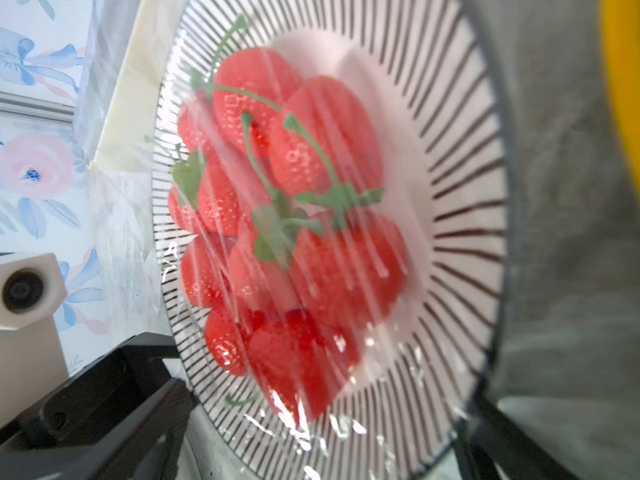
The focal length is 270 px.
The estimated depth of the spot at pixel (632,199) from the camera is 66 millimetres.
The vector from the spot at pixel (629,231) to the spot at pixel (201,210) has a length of 145 millimetres.
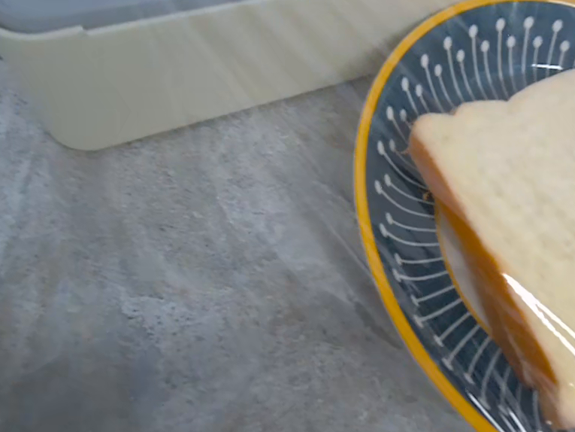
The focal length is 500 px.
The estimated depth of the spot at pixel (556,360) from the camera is 143 millimetres.
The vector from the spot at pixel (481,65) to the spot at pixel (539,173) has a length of 70 millimetres.
